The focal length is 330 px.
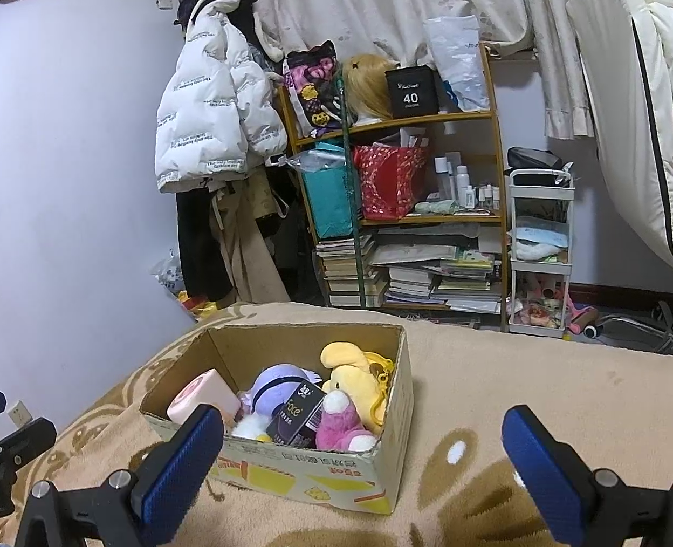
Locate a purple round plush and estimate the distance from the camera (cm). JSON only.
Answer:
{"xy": [279, 383], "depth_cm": 32.0}

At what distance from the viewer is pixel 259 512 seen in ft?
0.856

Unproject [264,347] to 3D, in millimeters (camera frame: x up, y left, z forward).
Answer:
(-84, 84, 374)

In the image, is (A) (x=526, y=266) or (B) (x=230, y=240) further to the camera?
(B) (x=230, y=240)

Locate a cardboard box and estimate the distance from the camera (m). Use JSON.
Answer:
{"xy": [311, 480], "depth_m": 0.229}

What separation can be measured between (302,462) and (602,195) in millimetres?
1276

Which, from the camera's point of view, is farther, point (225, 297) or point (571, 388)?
point (225, 297)

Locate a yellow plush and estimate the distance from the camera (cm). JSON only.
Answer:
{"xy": [357, 375], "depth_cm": 30.4}

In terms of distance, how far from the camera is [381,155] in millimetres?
1010

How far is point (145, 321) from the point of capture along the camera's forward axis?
124.2cm

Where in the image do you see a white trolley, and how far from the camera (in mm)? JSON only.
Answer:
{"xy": [540, 256], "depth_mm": 856}

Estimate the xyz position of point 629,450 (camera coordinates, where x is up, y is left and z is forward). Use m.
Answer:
(-0.168, -0.292, 0.199)

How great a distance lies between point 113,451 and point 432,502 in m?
0.432

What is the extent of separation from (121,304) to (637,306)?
2.106 meters

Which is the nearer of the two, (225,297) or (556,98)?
(556,98)

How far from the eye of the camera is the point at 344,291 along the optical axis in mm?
1268

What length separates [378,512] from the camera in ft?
0.769

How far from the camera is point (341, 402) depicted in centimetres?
22.8

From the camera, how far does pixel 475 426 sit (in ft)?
0.992

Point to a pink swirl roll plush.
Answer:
(203,397)

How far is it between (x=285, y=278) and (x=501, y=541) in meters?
1.235

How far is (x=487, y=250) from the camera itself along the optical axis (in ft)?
3.412

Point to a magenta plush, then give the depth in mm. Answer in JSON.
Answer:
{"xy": [341, 426], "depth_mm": 225}
